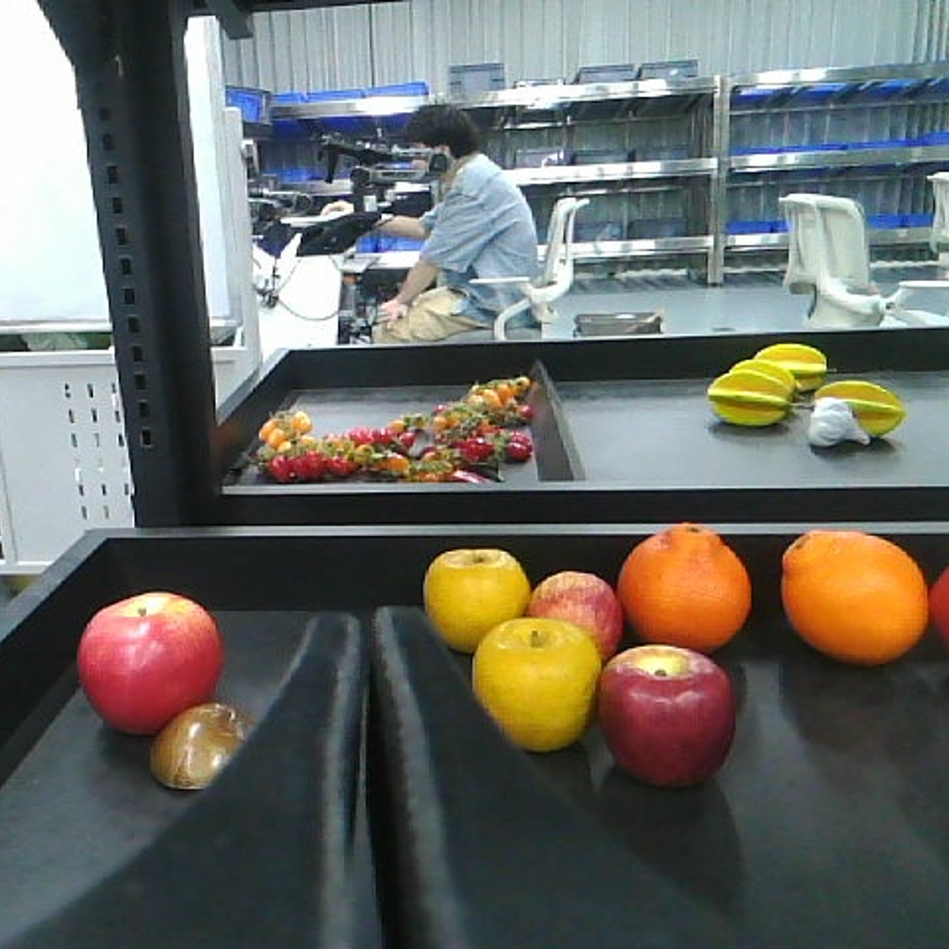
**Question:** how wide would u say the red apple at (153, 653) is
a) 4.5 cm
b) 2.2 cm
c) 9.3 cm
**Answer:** c

